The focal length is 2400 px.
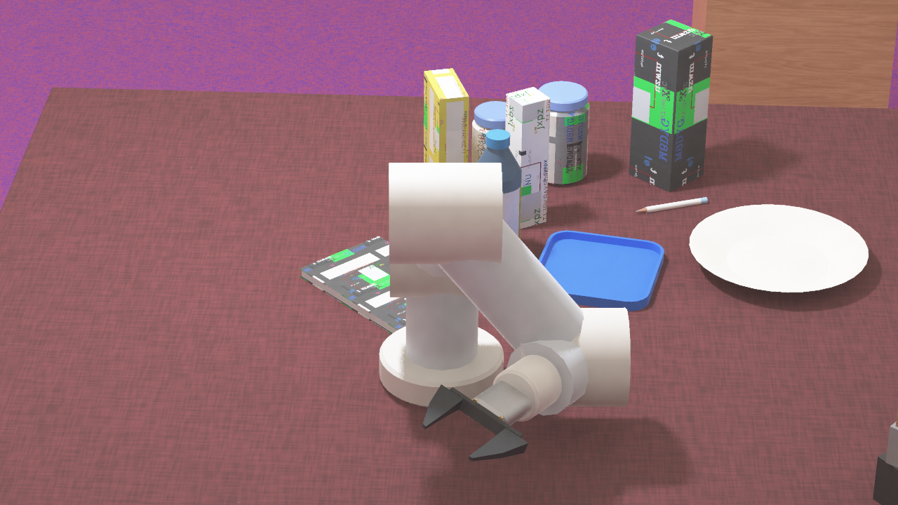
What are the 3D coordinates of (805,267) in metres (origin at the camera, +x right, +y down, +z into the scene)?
(0.446, 0.019, 3.001)

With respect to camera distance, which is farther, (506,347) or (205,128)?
(205,128)

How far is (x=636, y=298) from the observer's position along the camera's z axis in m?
2.933

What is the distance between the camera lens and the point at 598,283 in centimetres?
296.3

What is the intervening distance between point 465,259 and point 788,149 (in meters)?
0.893

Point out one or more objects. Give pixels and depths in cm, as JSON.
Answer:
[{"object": "pen", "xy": [673, 205], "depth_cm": 313.5}]

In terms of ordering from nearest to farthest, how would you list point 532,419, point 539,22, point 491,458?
point 491,458
point 532,419
point 539,22

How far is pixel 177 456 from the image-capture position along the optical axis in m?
2.636

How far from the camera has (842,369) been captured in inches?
110.36

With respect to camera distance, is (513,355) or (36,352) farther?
(36,352)

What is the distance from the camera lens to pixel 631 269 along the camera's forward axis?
117.88 inches

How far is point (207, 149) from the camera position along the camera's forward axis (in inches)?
128.86

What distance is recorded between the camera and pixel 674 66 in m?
3.090

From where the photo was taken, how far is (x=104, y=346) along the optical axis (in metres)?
2.832

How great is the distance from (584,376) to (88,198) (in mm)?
861

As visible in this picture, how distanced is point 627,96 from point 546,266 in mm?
2018

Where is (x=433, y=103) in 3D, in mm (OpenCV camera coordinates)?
(-19, -190, 3058)

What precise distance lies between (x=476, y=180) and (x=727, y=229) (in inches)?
25.43
